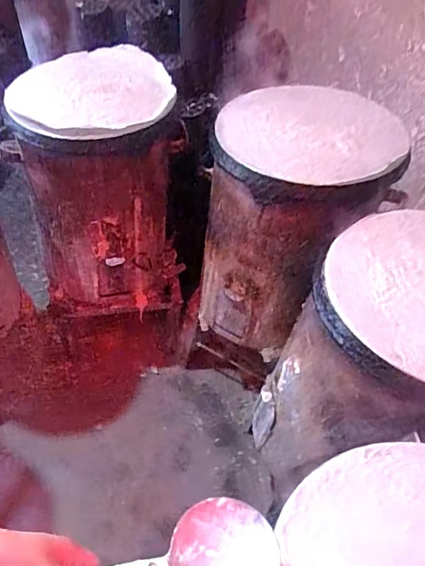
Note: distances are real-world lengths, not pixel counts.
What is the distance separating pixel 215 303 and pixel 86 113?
52.6 centimetres

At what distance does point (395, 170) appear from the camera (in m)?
0.981

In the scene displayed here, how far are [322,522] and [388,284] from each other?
0.394 metres

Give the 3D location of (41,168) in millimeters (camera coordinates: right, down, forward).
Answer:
(-388, -247, 1038)

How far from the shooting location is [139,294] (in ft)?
4.326

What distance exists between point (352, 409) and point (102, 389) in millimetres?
927

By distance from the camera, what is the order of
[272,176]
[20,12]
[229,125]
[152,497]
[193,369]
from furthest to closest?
[20,12] > [193,369] > [152,497] > [229,125] > [272,176]

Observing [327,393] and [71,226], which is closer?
[327,393]

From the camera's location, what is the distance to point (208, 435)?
1.354m

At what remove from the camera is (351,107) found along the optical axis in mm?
1183

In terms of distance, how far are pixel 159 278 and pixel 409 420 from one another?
0.770m

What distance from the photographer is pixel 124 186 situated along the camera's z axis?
108.0 centimetres

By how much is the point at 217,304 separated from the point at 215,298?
16 mm

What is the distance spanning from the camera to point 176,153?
1222 millimetres

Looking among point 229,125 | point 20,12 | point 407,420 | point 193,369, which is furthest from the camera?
point 20,12

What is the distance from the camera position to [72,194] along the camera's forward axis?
1073 mm

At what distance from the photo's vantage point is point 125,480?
1248 millimetres

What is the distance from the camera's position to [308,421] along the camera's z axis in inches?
33.66

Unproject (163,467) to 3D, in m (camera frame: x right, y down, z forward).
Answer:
(-0.145, 0.551, 1.276)

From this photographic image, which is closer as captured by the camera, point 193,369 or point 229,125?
point 229,125

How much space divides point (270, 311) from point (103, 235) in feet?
1.457

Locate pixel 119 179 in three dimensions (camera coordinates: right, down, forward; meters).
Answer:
(-0.216, -0.220, 1.067)
